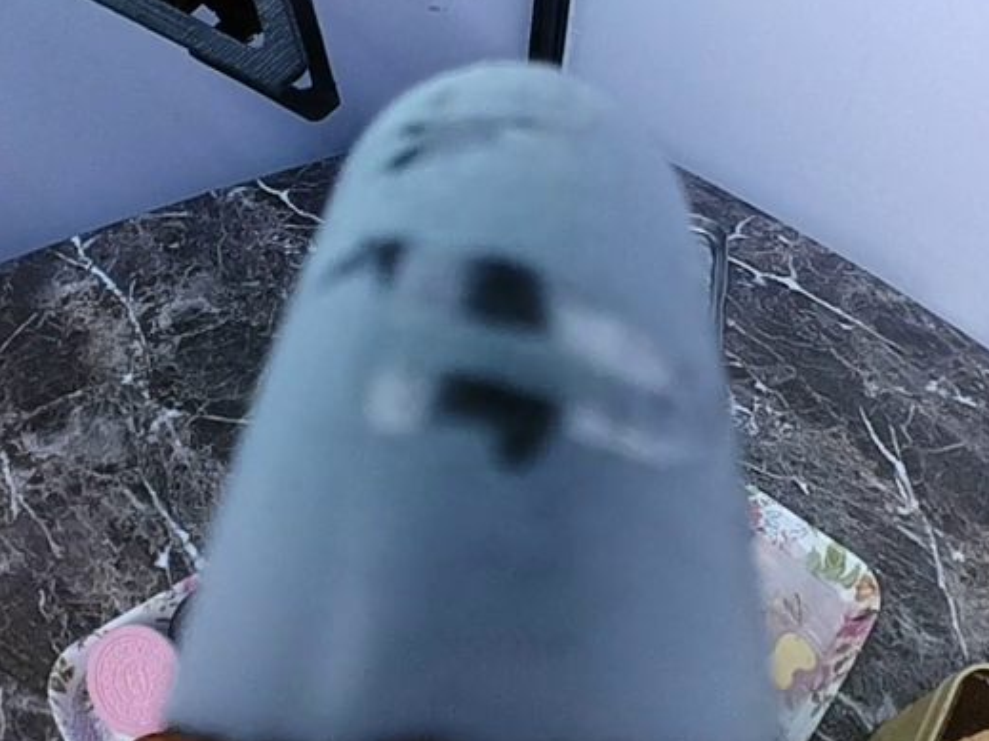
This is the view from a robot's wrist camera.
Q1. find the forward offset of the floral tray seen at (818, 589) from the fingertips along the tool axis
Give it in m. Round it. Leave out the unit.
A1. 0.11

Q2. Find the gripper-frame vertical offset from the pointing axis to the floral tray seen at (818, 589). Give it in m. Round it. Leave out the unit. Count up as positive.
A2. -0.14

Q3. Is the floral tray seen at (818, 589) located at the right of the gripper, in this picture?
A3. yep

